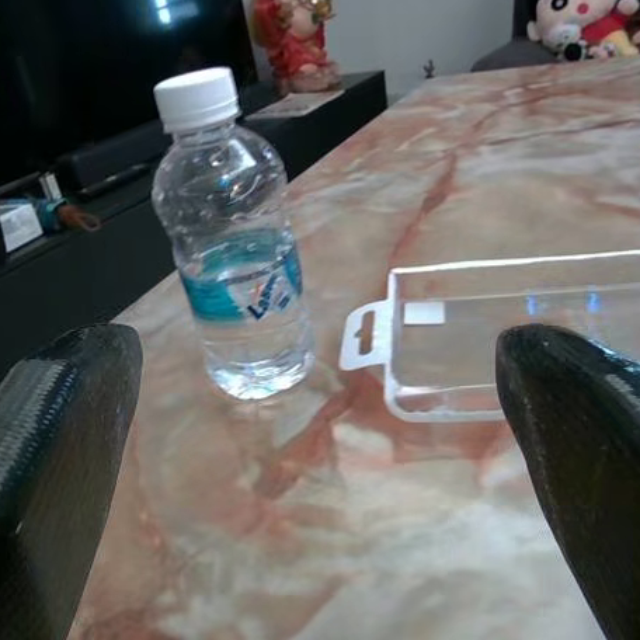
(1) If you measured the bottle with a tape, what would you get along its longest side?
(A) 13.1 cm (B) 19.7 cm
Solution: A
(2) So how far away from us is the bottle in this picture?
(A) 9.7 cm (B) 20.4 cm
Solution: B
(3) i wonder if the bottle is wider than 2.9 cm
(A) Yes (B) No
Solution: A
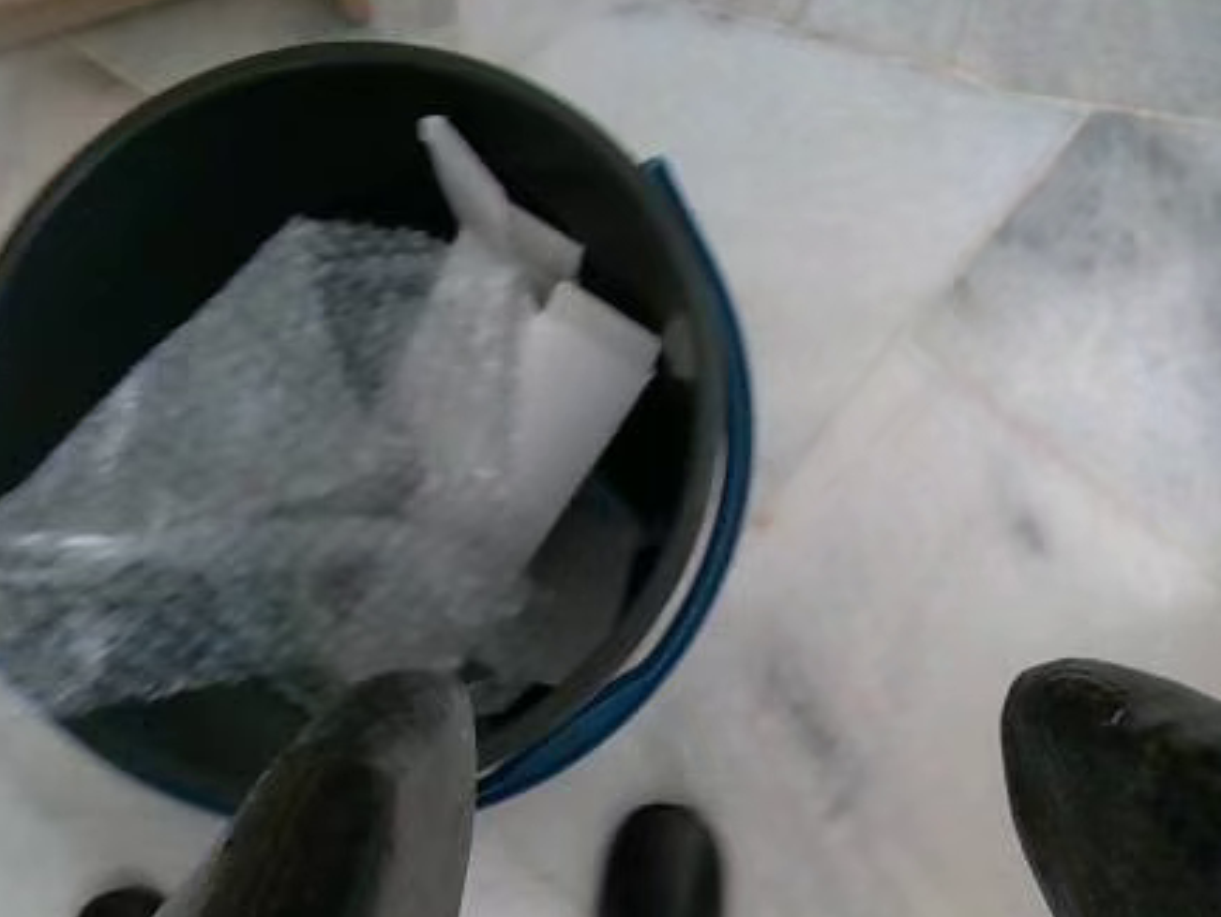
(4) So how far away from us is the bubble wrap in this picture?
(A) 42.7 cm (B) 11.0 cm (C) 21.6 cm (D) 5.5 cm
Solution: A
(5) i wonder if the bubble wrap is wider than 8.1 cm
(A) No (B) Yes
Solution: B
